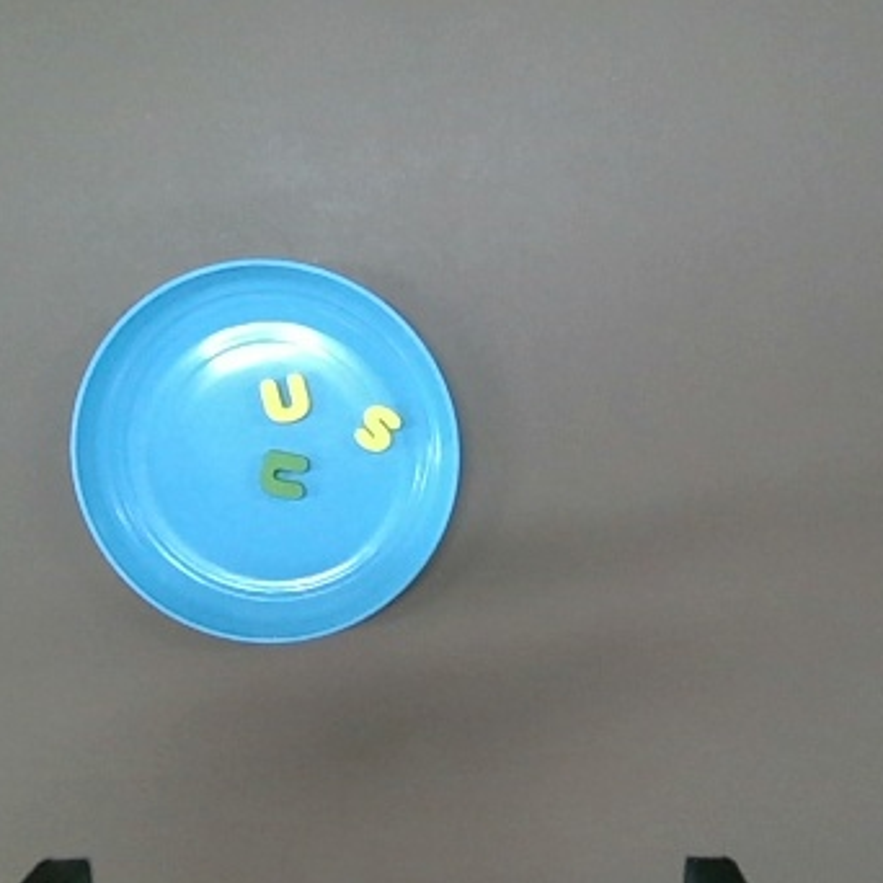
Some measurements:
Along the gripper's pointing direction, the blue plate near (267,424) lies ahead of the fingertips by 36.9 centimetres.
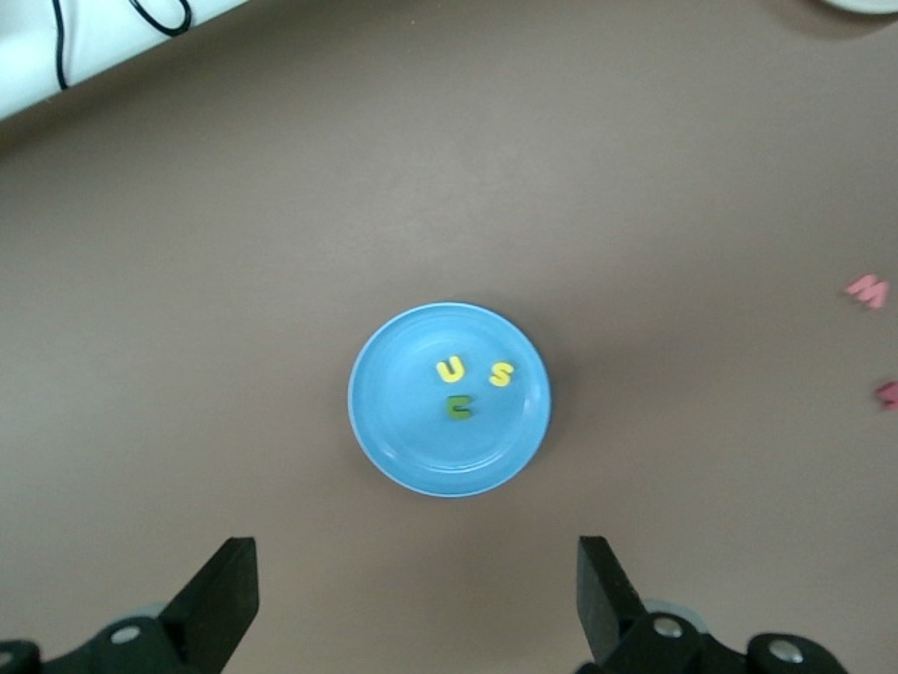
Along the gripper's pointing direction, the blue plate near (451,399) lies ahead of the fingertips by 38.3 centimetres.
